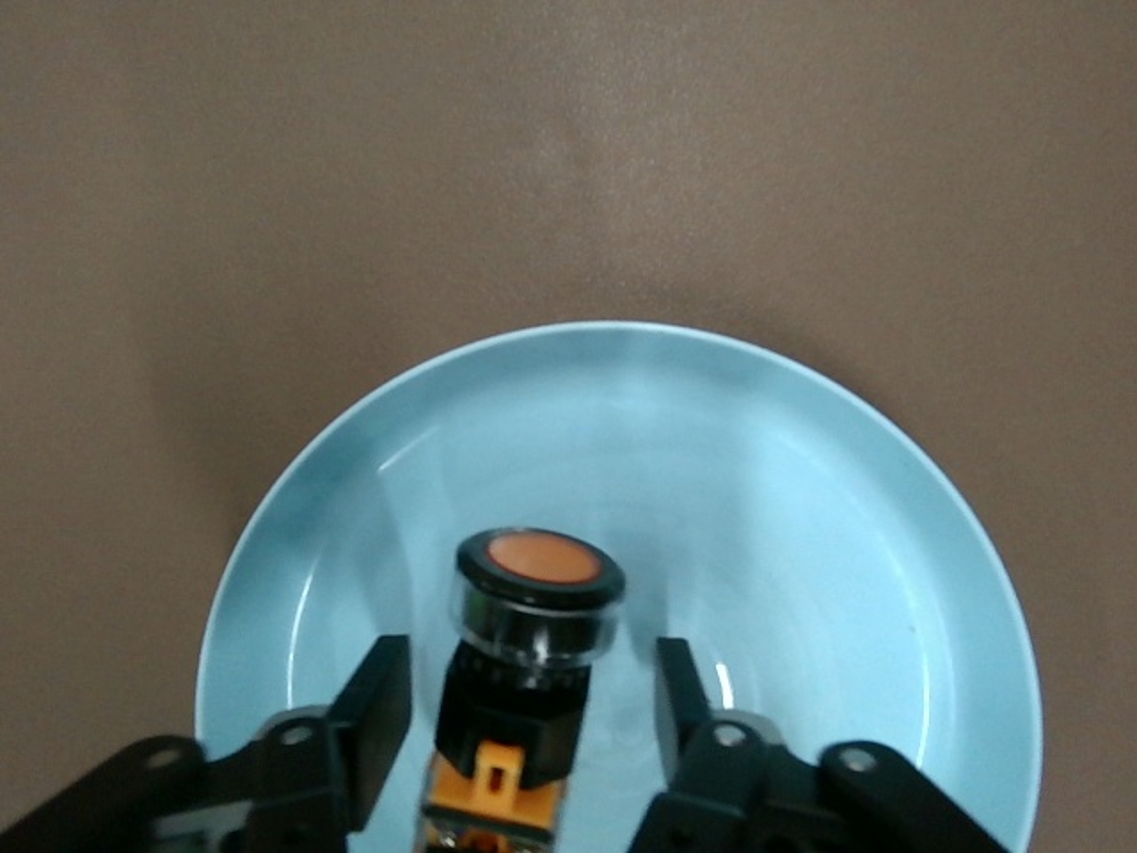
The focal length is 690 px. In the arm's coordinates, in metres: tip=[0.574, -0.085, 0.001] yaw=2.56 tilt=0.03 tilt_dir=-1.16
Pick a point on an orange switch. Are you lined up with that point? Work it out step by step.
Orange switch: at (528, 667)
Going straight down, the gripper lands at: (531, 694)
Offset right in the picture ~ 0.002 m
Offset up in the picture ~ 0.018 m
Picture right, in the arm's axes = (cos(yaw), sin(yaw)) = (cos(2.56), sin(2.56)) = (-0.836, 0.549)
Picture up, in the arm's axes = (-sin(yaw), cos(yaw)) = (-0.549, -0.836)
Move = offset right * picture right + offset up * picture up = 0.002 * (-0.836, 0.549) + 0.018 * (-0.549, -0.836) = (-0.012, -0.014) m
Target = tip + move = (0.574, -0.085) + (-0.012, -0.014) = (0.562, -0.099) m
Distance to move = sqrt((-0.012)**2 + (-0.014)**2) = 0.018 m
Lined up (within 0.02 m)? 0.018 < 0.02, so yes
